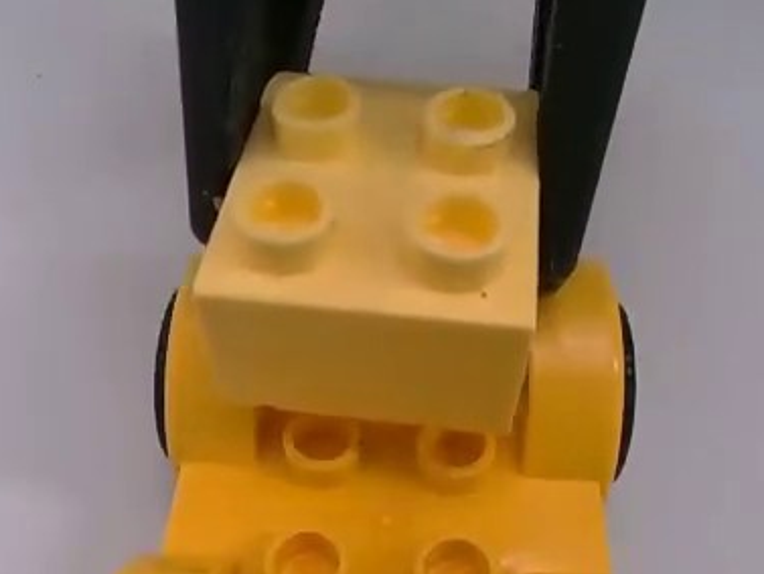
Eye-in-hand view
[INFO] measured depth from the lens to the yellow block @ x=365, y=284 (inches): 3.0
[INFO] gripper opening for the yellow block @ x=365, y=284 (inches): 1.3
